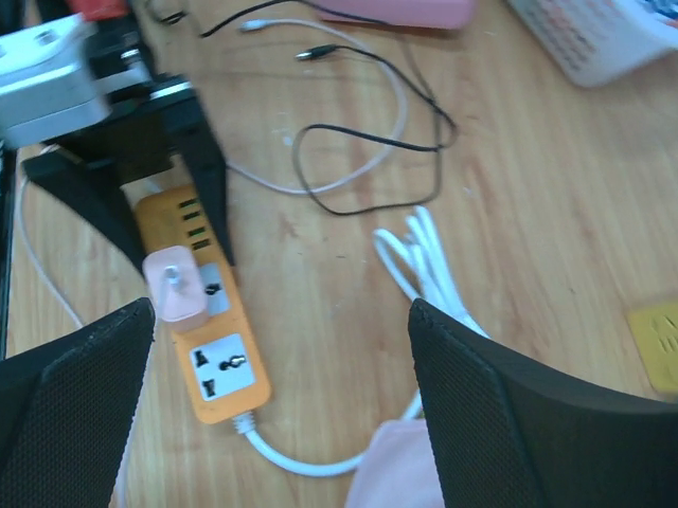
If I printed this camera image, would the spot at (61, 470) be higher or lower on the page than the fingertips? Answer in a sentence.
In the camera image, the spot at (61, 470) appears lower than the fingertips.
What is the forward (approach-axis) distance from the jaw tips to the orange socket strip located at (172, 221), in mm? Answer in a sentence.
Only counting the approach direction, the orange socket strip located at (172, 221) is forward of the fingertip plane by 134 millimetres.
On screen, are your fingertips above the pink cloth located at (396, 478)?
Yes.
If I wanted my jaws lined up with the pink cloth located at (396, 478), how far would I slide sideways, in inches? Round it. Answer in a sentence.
Measured sideways from the fingers, the position of the pink cloth located at (396, 478) is 3 inches right.
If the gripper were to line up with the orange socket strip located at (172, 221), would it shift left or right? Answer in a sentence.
Compared with the jaws, the orange socket strip located at (172, 221) is off to the left.
